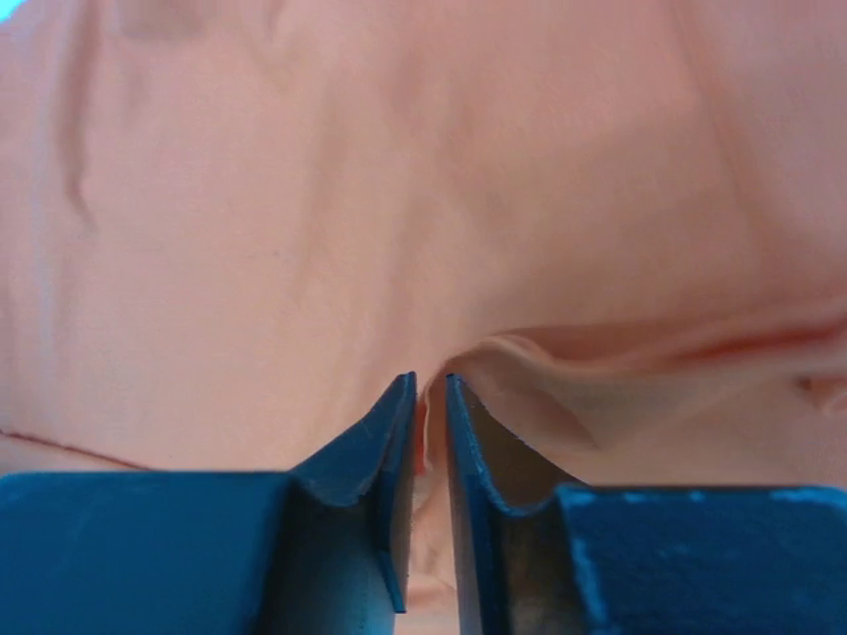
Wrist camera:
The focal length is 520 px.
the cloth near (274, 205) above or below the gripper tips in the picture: above
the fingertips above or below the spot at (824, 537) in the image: above
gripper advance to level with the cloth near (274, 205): 7.1 cm
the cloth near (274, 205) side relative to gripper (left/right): left
